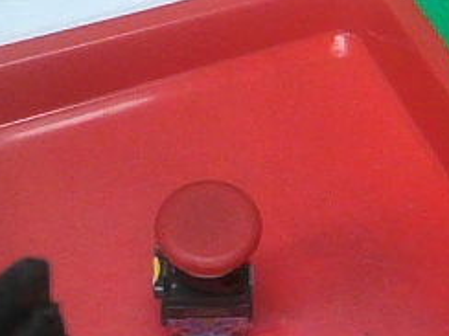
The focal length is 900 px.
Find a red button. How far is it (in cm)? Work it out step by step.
Location: (207, 224)
Edges: (155, 228), (260, 228)
Span in pixels = 260 - 155 = 105 px
Physical span ~ 3.7 cm
Distance = focal length * physical span / span in pixels = 900 * 3.7 / 105 = 31.7 cm
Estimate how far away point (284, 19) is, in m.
0.470
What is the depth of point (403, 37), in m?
0.459
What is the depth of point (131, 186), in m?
0.419
